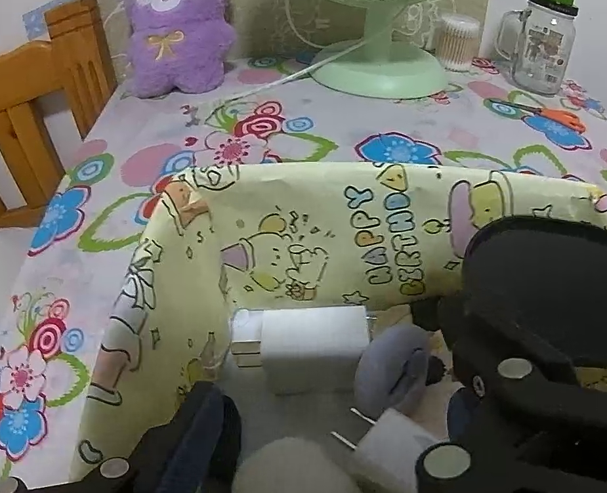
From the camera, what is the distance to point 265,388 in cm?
18.8

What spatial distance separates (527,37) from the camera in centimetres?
42.4

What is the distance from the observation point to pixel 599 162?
34.7 cm

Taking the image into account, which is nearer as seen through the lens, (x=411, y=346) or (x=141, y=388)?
(x=141, y=388)

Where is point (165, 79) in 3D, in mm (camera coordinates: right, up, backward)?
(-168, 204, -439)

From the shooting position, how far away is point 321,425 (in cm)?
17.4

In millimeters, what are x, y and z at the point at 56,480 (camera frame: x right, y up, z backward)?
(-134, -118, -156)

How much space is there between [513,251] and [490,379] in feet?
0.212

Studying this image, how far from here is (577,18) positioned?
0.502 meters

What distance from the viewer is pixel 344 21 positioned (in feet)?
1.698

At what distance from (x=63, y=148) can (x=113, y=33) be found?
0.702 ft

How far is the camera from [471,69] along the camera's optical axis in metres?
0.510

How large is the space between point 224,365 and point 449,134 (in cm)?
30.6

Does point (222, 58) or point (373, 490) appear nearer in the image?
point (373, 490)

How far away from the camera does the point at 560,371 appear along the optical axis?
64 millimetres

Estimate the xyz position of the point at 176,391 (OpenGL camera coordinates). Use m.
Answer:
(-0.046, -0.050, -0.131)

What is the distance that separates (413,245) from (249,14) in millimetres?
472

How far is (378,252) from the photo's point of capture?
180 millimetres

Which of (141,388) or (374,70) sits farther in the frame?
(374,70)

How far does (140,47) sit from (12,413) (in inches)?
15.99

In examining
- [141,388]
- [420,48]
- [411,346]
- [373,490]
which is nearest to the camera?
[141,388]

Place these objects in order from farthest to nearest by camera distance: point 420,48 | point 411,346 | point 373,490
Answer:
point 420,48, point 411,346, point 373,490

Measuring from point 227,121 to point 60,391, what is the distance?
298 millimetres
